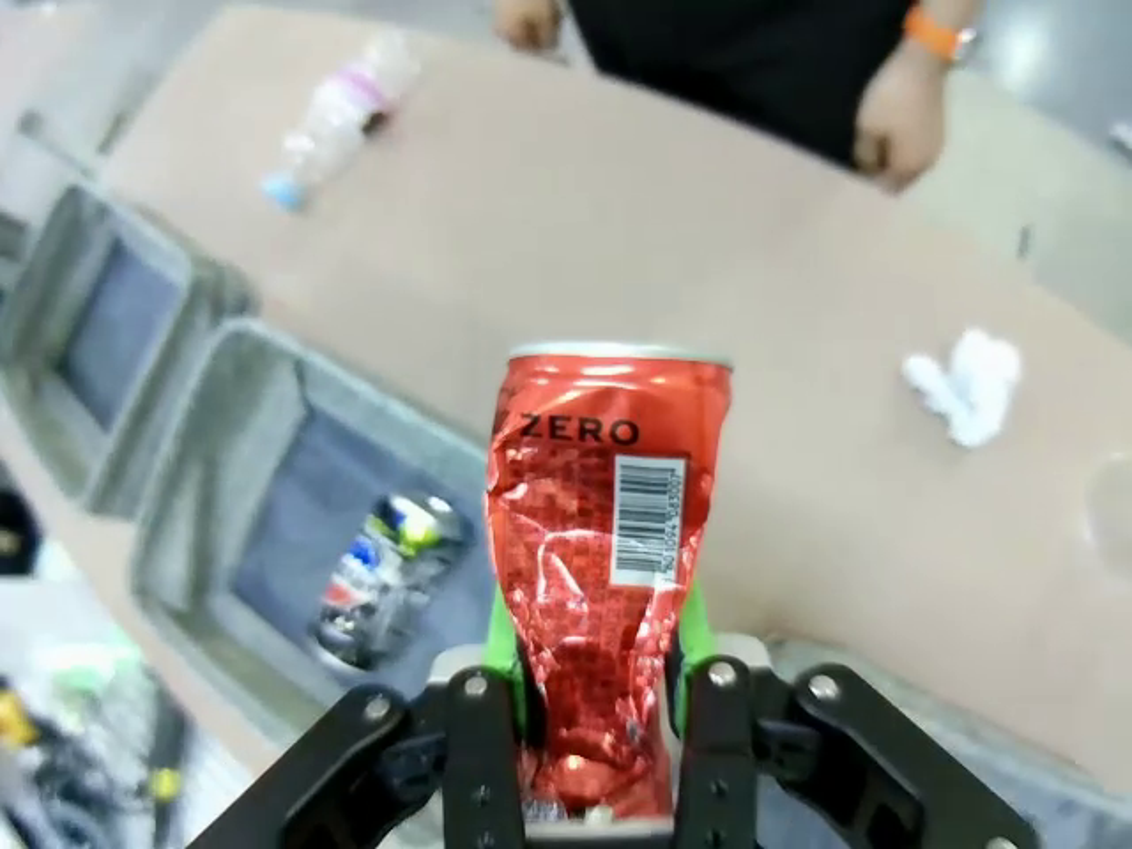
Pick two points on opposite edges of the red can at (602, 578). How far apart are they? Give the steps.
Actual size ≈ 3.6 cm
Edge pixels: (492, 563), (688, 591)
Size in the image = √((688 − 492)² + (591 − 563)²) = 198 px
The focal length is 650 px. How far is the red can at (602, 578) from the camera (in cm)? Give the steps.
Depth = focal length × actual size / size in the image = 650 × 3.6 / 198 = 11.8 cm
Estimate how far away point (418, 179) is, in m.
0.459
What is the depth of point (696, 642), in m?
0.116
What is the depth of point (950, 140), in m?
1.230
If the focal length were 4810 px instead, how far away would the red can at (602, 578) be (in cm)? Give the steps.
Depth = focal length × actual size / size in the image = 4810 × 3.6 / 198 = 87.5 cm
